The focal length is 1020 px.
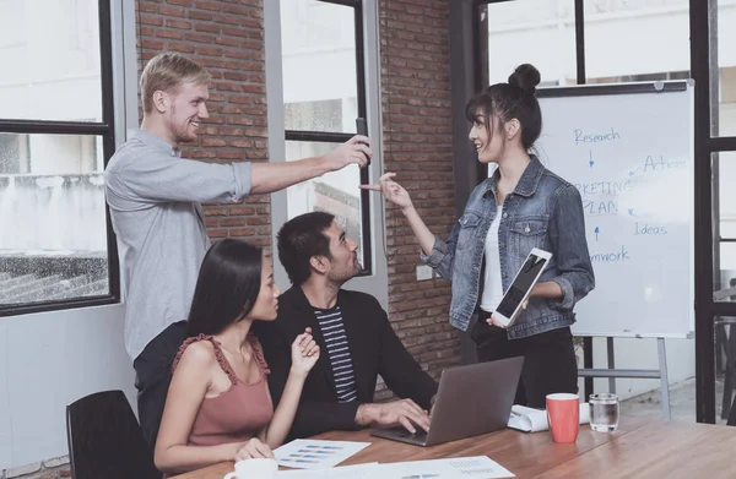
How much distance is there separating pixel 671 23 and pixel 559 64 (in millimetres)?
676

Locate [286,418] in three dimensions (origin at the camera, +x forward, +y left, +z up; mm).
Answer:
(2633, 210, -461)

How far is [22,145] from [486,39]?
3133mm

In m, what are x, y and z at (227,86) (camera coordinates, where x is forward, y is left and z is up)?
(5.01, 0.69, 0.75)

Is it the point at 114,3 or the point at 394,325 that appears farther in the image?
the point at 394,325

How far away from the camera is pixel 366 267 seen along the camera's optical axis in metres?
5.99

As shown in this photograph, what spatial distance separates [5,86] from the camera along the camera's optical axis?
4.19 metres

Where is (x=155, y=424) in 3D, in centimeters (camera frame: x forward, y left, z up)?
(296, 62, -54)

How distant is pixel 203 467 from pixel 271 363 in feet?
1.92

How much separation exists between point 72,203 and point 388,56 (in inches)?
91.8

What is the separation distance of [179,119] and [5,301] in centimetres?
148

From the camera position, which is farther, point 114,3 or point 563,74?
point 563,74

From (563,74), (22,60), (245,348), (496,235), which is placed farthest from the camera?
(563,74)

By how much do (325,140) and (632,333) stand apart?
6.87 feet

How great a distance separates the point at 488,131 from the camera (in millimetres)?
3311

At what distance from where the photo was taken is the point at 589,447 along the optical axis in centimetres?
235

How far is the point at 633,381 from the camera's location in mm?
5461

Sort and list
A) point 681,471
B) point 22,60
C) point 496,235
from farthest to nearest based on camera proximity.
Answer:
point 22,60, point 496,235, point 681,471

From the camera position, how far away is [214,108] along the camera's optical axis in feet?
16.2

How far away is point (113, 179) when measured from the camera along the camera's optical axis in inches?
120

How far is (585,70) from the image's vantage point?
5.84 metres

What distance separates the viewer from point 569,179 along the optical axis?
4777 mm

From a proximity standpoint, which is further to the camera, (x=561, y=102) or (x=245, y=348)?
(x=561, y=102)
